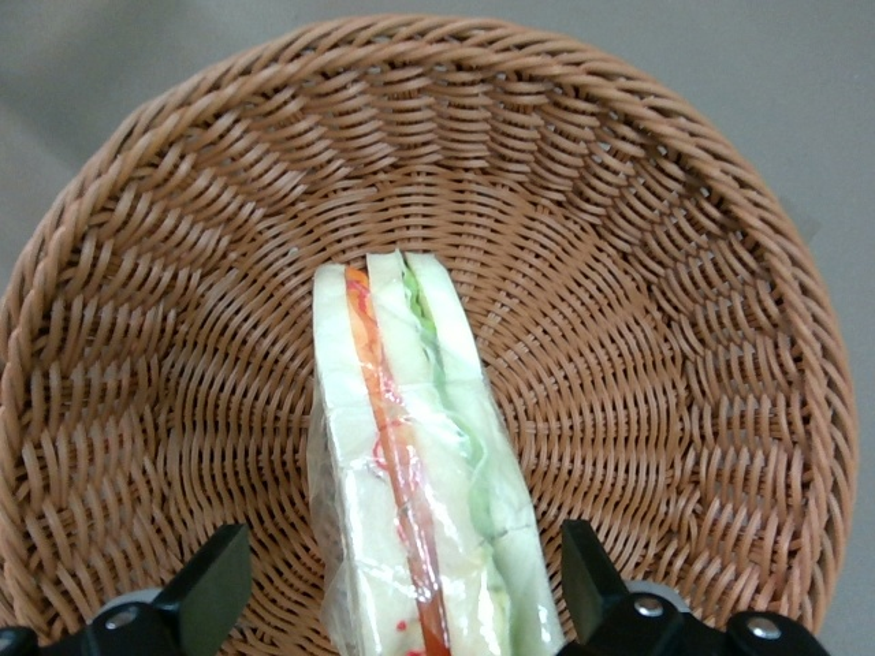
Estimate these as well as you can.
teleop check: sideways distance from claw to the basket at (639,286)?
0.096 m right

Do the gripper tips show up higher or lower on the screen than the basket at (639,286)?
lower

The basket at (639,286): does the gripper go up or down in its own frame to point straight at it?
up

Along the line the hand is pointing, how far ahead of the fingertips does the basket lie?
0.071 m

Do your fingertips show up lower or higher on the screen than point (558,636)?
higher

